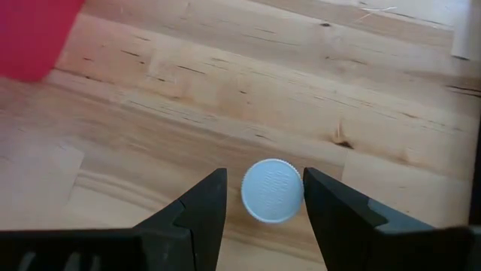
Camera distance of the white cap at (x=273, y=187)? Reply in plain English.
That's 9.7cm.

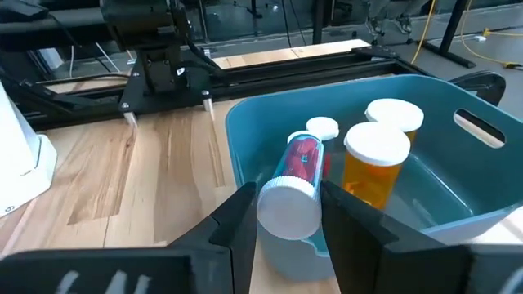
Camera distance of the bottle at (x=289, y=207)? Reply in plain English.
That's 10.1cm.

